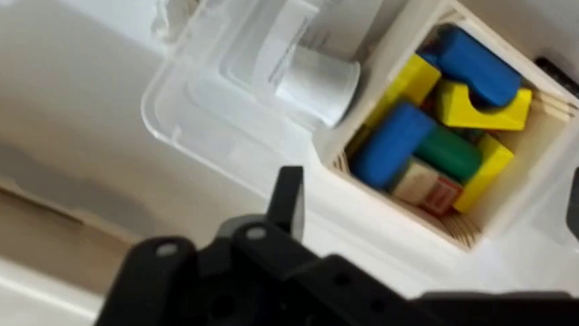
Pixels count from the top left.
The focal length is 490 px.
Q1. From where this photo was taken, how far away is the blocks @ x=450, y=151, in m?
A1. about 0.356 m

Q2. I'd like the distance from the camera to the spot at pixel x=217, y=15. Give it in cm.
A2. about 34.1 cm

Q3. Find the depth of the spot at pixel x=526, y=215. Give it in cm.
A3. about 42.2 cm

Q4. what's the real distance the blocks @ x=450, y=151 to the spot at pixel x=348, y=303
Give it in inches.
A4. about 11.5 in

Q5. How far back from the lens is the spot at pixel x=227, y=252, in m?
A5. about 0.118 m

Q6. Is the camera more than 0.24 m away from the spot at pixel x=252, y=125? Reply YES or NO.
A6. YES

